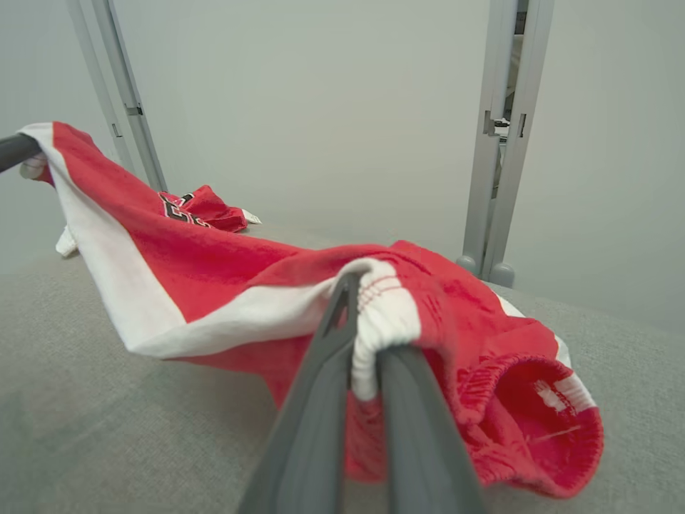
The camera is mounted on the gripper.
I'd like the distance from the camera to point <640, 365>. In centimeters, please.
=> Somewhere near 26.2 centimeters.
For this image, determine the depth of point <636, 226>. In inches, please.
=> About 19.7 inches.
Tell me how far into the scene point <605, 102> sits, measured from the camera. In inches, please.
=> It's about 18.1 inches away.
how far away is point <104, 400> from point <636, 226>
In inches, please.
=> ~26.6 inches
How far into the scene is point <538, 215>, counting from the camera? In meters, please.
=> The depth is 0.572 meters.
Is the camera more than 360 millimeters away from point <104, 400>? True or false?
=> false
